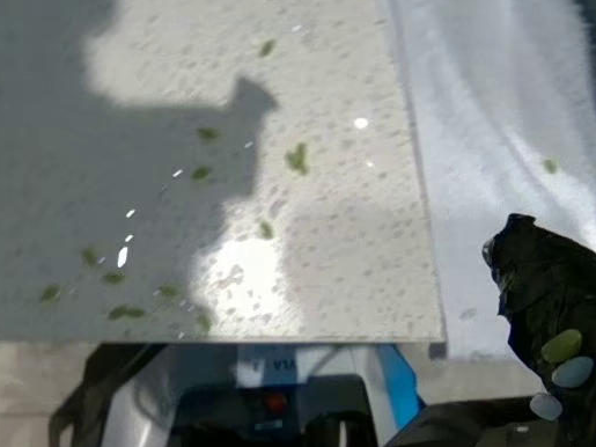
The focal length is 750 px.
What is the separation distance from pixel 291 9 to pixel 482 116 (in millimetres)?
103

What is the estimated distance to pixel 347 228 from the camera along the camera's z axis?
354mm

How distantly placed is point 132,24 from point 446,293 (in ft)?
0.63

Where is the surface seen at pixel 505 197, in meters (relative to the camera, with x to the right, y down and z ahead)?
(0.093, -0.011, 0.381)

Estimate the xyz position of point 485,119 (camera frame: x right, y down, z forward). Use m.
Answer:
(0.081, -0.046, 0.372)

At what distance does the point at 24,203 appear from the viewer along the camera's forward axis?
29.0 cm

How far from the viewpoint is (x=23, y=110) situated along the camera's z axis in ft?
0.94

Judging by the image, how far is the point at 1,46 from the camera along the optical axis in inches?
11.07

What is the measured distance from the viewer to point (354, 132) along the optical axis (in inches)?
13.78

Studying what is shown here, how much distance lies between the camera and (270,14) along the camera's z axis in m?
0.33

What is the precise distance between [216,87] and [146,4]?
44 mm

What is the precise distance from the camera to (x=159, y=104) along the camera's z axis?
12.24 inches

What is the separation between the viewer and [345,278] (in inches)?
14.04

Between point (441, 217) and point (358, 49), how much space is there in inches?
3.42

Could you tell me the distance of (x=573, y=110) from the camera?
0.39 metres

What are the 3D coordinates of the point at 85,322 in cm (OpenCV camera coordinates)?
(-9.0, 4.2, 30.5)

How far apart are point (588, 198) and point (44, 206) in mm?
257

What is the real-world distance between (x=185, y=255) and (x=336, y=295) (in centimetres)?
7.5
